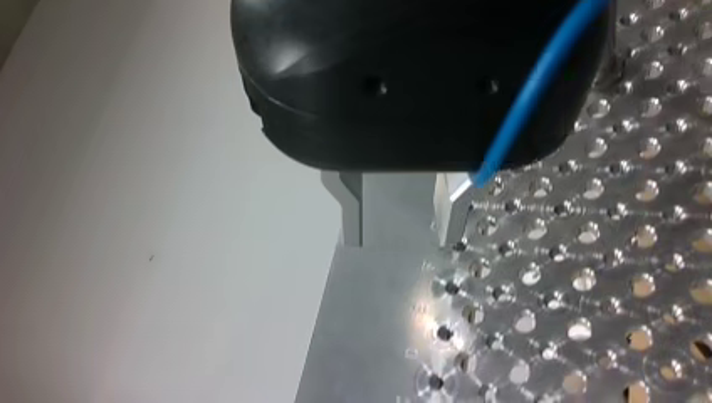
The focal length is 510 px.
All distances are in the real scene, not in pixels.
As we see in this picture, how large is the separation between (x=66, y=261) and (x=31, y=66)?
99.4cm

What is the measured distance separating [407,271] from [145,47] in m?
1.735

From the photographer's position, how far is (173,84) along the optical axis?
60.40 inches

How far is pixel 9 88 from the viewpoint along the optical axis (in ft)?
6.319

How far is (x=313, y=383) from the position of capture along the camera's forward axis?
224 millimetres

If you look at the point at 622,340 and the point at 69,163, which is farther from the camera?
the point at 69,163

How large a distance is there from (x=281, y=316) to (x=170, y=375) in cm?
28.3

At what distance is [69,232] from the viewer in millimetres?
1428

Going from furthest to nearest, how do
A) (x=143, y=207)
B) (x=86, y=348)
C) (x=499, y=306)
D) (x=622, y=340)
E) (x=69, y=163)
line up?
1. (x=69, y=163)
2. (x=143, y=207)
3. (x=86, y=348)
4. (x=499, y=306)
5. (x=622, y=340)

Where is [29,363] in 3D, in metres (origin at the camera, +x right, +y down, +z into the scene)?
(-0.827, 0.364, 1.271)

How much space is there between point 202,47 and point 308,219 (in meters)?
0.773

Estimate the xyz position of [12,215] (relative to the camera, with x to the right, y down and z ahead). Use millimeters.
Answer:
(-1073, -5, 1571)

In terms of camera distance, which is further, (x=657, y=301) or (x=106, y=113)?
(x=106, y=113)

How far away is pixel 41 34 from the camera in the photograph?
2010 mm

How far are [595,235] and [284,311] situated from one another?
895 millimetres

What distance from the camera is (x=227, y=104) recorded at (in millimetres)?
1391

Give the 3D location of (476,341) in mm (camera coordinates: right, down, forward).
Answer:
(46, 50, 205)

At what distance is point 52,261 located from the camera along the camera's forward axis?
1.403m

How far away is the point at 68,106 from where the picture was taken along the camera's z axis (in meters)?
1.716

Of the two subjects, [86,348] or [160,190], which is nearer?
[86,348]

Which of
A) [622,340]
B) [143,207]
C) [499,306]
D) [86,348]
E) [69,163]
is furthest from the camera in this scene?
[69,163]

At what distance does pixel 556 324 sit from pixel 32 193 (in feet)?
5.786

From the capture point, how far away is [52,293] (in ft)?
4.419
